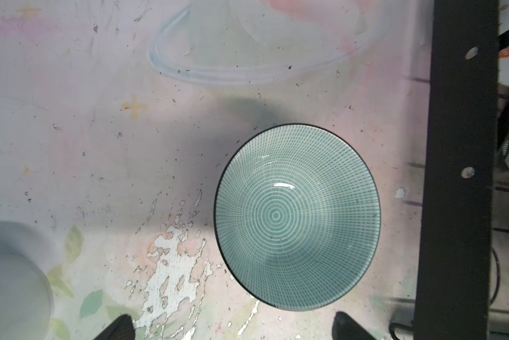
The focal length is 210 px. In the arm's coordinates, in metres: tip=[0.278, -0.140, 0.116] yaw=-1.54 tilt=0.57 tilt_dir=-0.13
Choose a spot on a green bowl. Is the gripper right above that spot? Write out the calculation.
Green bowl: pixel (298, 206)
Where the gripper would land: (217, 268)
Error right in the picture ≈ 0.068 m
Error up in the picture ≈ 0.055 m
Picture right, in the arm's axes = (cos(yaw), sin(yaw)) = (cos(-1.54), sin(-1.54)) = (0.031, -1.000)
Picture up, in the arm's axes = (-sin(yaw), cos(yaw)) = (1.000, 0.031)
Move = error right * picture right + error up * picture up = 0.068 * (0.031, -1.000) + 0.055 * (1.000, 0.031) = (0.057, -0.066) m
Target = tip + move = (0.278, -0.140) + (0.057, -0.066) = (0.335, -0.206) m
Length of the move = sqrt(0.057^2 + (-0.066)^2) = 0.087 m
Lined up (within 0.02 m)? 0.087 >= 0.02, so no
